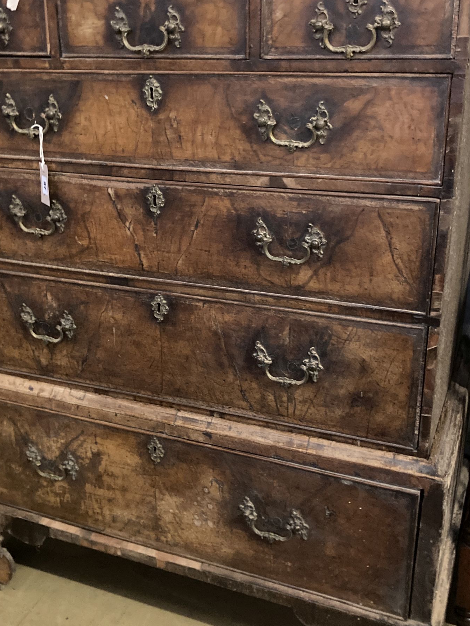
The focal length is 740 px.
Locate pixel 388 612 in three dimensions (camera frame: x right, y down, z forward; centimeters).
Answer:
(29, 56, 142)

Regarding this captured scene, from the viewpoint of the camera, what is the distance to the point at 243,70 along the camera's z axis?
120 centimetres

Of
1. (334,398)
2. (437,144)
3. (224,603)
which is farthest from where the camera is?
(224,603)

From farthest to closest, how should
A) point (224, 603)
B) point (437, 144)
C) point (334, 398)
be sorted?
point (224, 603) → point (334, 398) → point (437, 144)

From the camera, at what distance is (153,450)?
4.91 feet

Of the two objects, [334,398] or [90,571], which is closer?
[334,398]

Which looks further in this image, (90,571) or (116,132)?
(90,571)

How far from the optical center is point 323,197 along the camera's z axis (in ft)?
4.02

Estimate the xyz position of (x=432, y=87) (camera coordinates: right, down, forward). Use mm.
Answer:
(294, -336, 1114)

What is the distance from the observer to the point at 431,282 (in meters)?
1.21

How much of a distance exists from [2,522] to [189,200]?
0.92m

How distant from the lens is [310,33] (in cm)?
115

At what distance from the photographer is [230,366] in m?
1.40

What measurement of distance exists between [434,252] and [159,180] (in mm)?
489

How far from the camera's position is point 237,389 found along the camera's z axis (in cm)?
141

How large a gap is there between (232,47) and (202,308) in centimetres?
46

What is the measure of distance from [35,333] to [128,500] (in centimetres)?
40

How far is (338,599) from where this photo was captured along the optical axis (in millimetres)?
1454

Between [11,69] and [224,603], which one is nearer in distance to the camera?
[11,69]

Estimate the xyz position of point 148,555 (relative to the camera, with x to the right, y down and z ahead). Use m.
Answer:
(-0.18, 0.51, 1.57)

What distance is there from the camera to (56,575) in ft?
6.06

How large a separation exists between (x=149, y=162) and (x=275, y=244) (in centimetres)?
27

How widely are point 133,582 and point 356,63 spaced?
1323 mm
